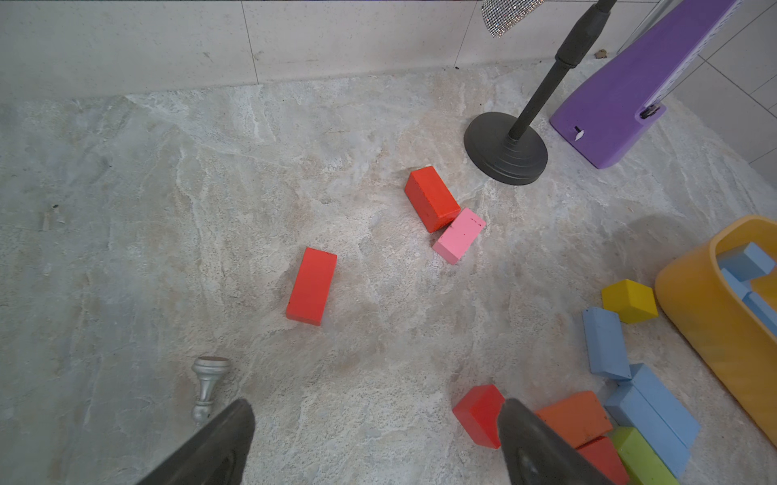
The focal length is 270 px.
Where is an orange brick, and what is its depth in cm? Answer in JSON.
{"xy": [576, 416], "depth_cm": 21.6}
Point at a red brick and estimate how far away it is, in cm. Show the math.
Pixel: (317, 268)
Opposite edges: (302, 322), (320, 250)
Span in the image = sqrt((320 - 302)**2 + (322 - 250)**2) = 74 px
Physical span ~ 5.8 cm
Depth = focal length * physical span / span in the image = 270 * 5.8 / 74 = 21.2 cm
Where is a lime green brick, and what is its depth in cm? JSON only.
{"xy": [646, 469], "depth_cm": 20.9}
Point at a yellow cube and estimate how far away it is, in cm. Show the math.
Pixel: (627, 297)
Opposite edges: (624, 279), (633, 323)
Span in the image = sqrt((633 - 624)**2 + (323 - 279)**2) = 45 px
Physical span ~ 4.2 cm
Depth = focal length * physical span / span in the image = 270 * 4.2 / 45 = 25.2 cm
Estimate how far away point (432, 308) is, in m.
0.251
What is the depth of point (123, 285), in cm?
21.7
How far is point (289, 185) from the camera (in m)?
0.284
